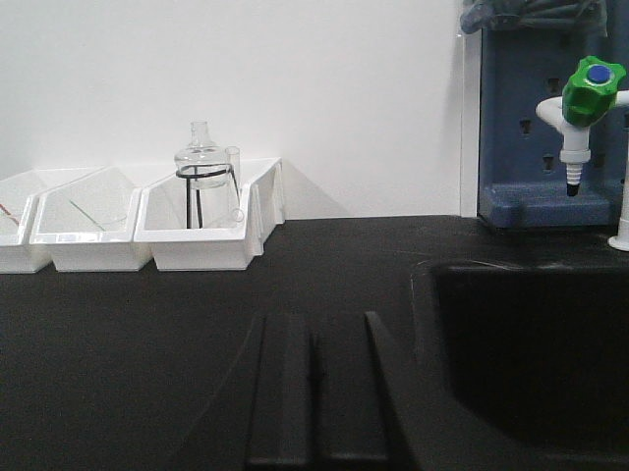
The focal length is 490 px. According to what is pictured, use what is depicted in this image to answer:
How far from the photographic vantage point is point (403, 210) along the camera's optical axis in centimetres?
81.3

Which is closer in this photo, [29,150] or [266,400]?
[266,400]

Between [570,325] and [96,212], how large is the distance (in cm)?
70.2

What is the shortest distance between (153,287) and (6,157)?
489 mm

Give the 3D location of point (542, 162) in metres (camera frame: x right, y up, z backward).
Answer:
(0.335, 0.087, -0.726)

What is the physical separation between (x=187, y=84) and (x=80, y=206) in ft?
0.848

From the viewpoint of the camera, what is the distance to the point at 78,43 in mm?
807

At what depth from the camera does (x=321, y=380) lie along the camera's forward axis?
0.296 feet

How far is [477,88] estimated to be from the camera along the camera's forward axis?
0.730m

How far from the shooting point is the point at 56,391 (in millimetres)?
443

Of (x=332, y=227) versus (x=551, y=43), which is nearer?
(x=551, y=43)

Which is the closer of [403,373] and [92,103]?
[403,373]

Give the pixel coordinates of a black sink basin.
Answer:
[531,334]

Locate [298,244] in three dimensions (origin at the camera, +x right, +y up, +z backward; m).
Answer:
(-0.027, -0.036, -0.732)

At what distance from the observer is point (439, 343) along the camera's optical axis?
1.505 ft

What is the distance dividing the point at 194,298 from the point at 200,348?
0.114 meters

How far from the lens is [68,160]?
0.881 meters

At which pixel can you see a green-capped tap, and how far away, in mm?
[585, 103], 407 mm

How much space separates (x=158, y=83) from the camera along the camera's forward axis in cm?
80.9
